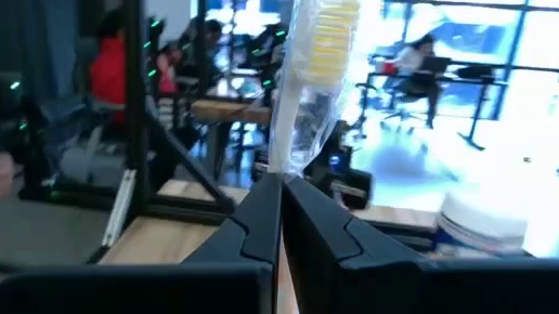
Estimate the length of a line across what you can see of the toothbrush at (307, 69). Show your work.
Physical span: about 1.7 cm
Edges: (286, 65), (343, 77)
Apparent span = sqrt((343 - 286)^2 + (77 - 65)^2) = 58 px
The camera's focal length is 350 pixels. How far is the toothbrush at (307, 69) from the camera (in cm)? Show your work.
Distance = focal length * physical span / apparent span = 350 * 1.7 / 58 = 10.3 cm
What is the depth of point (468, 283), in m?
0.034
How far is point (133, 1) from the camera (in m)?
0.630
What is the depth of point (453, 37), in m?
3.884
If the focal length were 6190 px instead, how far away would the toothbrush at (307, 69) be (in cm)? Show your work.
Distance = focal length * physical span / apparent span = 6190 * 1.7 / 58 = 181.4 cm
